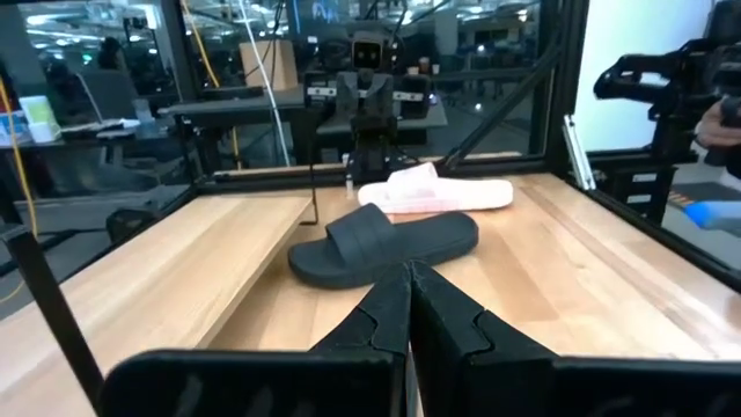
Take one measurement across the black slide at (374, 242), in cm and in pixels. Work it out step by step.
True span ≈ 23.7 cm
Edges: (291, 266), (468, 215)
Span in pixels = √((468 − 291)² + (266 − 215)²) = 184 px
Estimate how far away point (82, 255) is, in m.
2.372
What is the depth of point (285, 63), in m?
1.252
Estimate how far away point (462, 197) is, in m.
0.606
